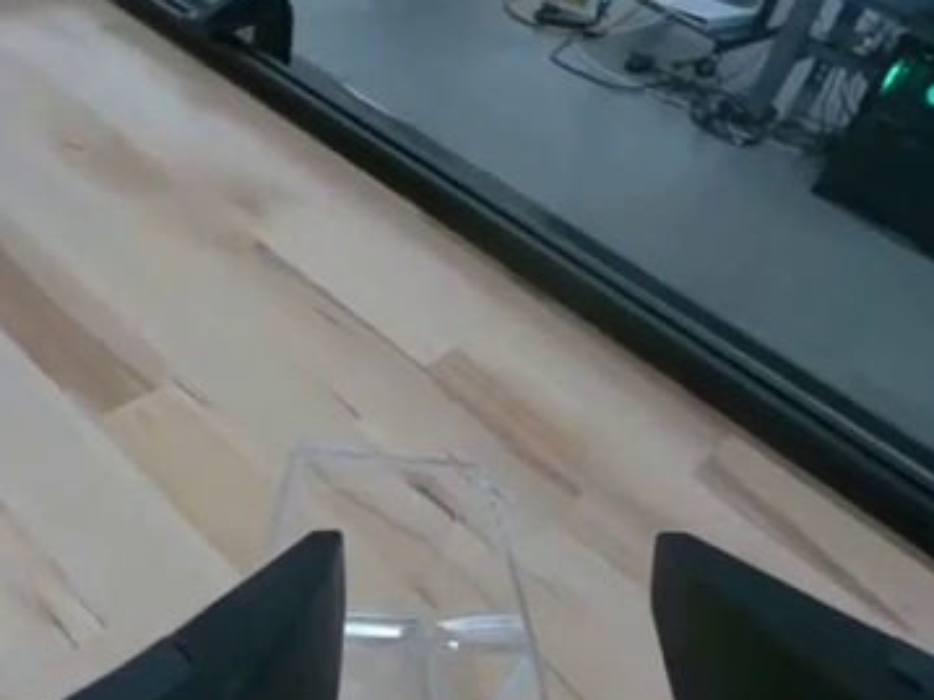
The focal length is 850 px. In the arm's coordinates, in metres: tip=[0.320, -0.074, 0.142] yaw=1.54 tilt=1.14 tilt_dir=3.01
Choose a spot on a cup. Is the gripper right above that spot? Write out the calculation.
Cup: pixel (396, 625)
Spot straight below the gripper: below the picture
Error right in the picture: about 0.016 m
Error up in the picture: about 0.084 m
Picture right, in the arm's axes = (cos(yaw), sin(yaw)) = (cos(1.54), sin(1.54)) = (0.031, 1.000)
Picture up, in the arm's axes = (-sin(yaw), cos(yaw)) = (-1.000, 0.031)
Move = error right * picture right + error up * picture up = 0.016 * (0.031, 1.000) + 0.084 * (-1.000, 0.031) = (-0.084, 0.019) m
New position = tip + move = (0.320, -0.074) + (-0.084, 0.019) = (0.236, -0.055) m
Distance to move = sqrt((-0.084)^2 + 0.019^2) = 0.086 m
Lined up (within 0.02 m)? 0.086 >= 0.02, so no
